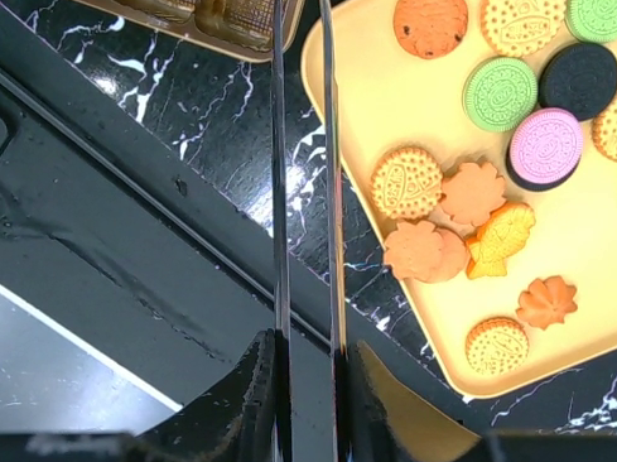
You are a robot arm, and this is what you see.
### what's the forward distance to the brown tray near column 218, row 13 from the fingertips along the gripper's axis
Answer in inches.
~8.6 inches

### Forward gap along the gripper's pointing direction between gripper tips and the orange flower cookie near column 546, row 301 in inches?
~5.6 inches

### The orange fish-like cookie near column 501, row 237: how far in front of the fingers, along the direction the hand points in inches?
~6.2 inches

### how much do we shift the wrist sideways to center the fingers on the brown tray near column 218, row 13
Answer in inches.
left 2.2 inches

### teleop check: sideways distance from claw to the orange fish-like cookie near column 501, row 237 in inches?
right 4.9 inches

